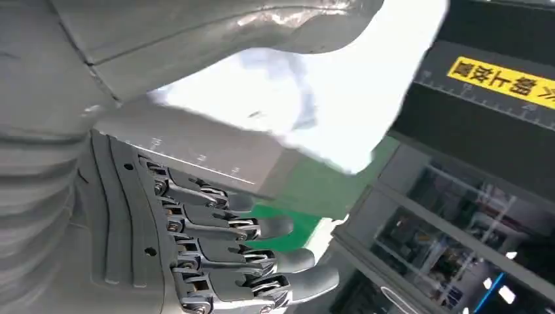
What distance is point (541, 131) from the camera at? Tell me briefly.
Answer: From where the picture was taken, point (541, 131) is about 0.224 m away.
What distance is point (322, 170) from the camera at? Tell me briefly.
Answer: From where the picture was taken, point (322, 170) is about 0.537 m away.
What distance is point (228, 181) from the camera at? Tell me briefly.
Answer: From where the picture was taken, point (228, 181) is about 0.326 m away.
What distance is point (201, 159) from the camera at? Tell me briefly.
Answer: From where the picture was taken, point (201, 159) is about 0.284 m away.
